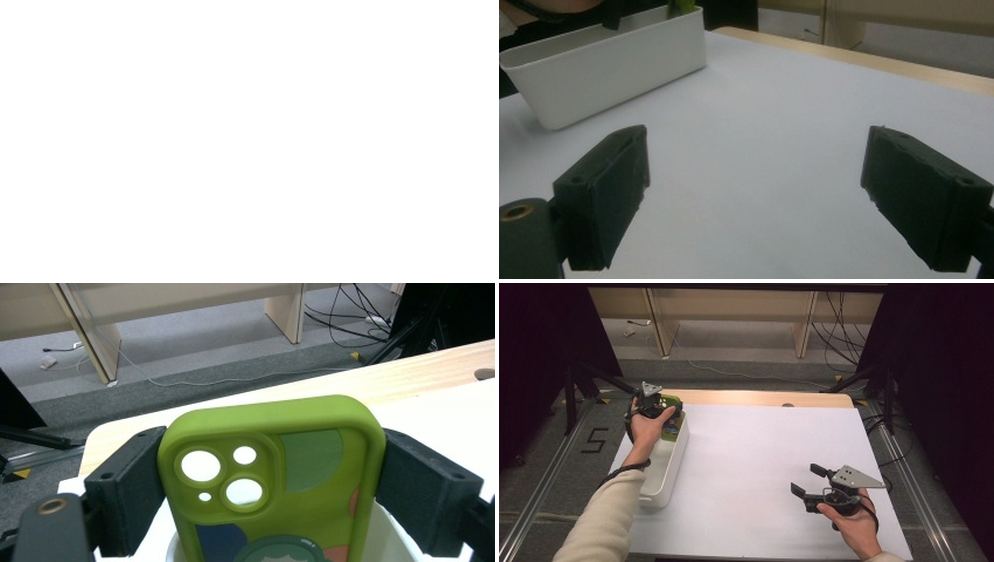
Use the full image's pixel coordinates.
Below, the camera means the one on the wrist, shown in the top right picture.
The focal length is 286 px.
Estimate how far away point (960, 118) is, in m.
0.304
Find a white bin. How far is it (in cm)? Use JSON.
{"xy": [611, 68], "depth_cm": 37.8}
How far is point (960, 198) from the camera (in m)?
0.065
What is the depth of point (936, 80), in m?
0.408
